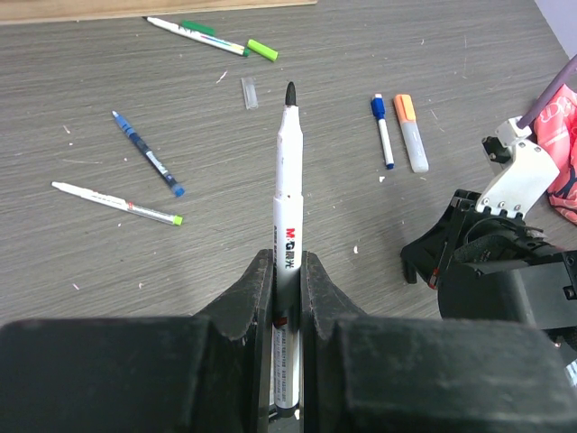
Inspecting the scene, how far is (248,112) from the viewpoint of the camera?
1.430 feet

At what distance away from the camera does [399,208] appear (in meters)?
0.455

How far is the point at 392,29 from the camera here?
556mm

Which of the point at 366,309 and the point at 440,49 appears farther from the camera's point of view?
the point at 440,49

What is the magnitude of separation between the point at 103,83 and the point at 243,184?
0.195 meters

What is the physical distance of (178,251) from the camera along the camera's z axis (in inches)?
14.28

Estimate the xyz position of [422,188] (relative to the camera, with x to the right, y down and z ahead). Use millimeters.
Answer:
(180, -40, 476)

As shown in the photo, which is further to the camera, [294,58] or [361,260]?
[294,58]

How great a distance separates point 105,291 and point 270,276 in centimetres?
27.6

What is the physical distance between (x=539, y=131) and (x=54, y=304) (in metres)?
0.685

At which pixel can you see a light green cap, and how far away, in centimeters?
[261,50], 46.0 centimeters

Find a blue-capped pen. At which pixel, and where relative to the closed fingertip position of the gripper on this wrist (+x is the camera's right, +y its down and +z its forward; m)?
(383, 131), offset (0.130, -0.134, 0.327)

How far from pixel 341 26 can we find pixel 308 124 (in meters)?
0.189

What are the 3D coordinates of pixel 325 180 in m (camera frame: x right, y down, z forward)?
(0.045, -0.046, 0.436)

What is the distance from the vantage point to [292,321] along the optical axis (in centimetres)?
12.8

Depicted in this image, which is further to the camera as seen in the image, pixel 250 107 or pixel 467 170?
pixel 467 170

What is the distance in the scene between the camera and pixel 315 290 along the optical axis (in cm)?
9.9

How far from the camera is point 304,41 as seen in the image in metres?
0.496

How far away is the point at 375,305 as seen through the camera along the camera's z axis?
1.331 feet

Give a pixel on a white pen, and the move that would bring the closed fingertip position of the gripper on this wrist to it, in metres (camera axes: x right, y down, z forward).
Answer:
(288, 172), offset (0.002, -0.031, -0.039)
